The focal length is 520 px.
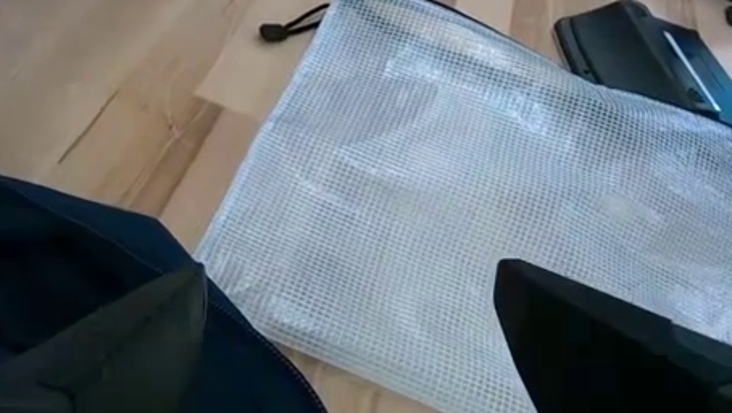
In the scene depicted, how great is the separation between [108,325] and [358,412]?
18.2 centimetres

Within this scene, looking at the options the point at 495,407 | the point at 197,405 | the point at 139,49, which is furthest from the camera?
the point at 139,49

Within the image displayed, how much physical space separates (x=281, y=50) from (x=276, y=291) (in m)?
0.164

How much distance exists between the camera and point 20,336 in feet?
0.632

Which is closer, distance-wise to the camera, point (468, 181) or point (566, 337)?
point (566, 337)

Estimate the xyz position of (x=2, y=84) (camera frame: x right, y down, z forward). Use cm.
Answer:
(-19.3, -6.5, 25.6)

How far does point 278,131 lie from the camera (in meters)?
0.294

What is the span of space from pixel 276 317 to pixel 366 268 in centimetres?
5.3

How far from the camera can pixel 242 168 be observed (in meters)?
0.275

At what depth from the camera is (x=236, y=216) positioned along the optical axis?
0.260 metres

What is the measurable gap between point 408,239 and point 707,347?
0.212m

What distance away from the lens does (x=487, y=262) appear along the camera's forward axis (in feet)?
0.963

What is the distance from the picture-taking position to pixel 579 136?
1.150 feet

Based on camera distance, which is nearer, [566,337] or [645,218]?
[566,337]

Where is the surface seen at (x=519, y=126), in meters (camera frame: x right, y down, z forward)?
(0.097, -0.051, 0.344)

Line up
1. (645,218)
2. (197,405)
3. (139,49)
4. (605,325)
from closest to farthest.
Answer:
(605,325) → (197,405) → (139,49) → (645,218)

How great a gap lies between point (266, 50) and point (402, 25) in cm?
9.2

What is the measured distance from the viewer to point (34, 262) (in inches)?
7.90

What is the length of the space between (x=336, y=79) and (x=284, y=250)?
0.121 metres

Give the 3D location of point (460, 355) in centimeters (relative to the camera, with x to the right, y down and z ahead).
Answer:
(4.5, 7.3, 26.2)

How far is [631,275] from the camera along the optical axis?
0.321 m

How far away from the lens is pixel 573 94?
0.358 meters

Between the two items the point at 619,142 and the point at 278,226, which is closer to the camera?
the point at 278,226
